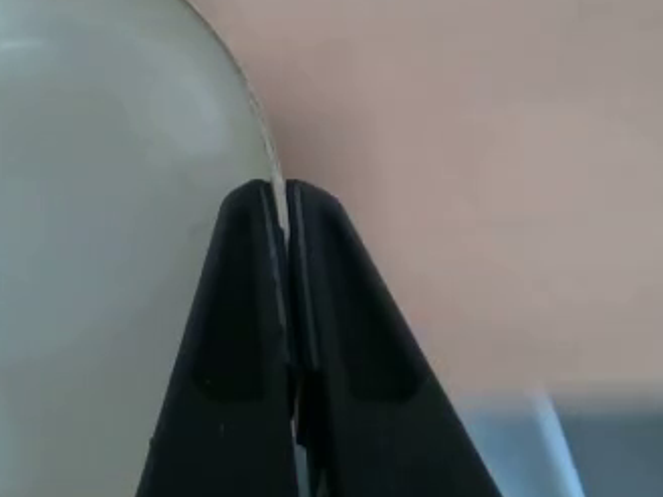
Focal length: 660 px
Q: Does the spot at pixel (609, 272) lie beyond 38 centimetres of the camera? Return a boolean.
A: False
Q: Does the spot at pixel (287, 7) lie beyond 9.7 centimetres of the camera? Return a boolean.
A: True
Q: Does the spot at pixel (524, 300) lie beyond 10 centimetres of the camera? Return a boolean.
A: True
